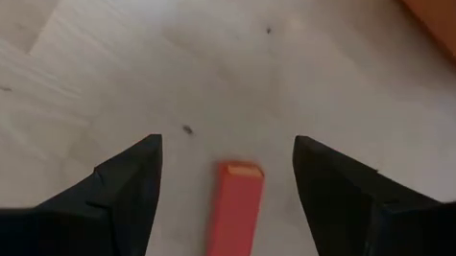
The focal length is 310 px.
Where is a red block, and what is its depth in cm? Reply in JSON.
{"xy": [240, 174], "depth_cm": 16.2}
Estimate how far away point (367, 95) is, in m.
0.170
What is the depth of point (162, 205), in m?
0.177
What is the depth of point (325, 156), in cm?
8.5
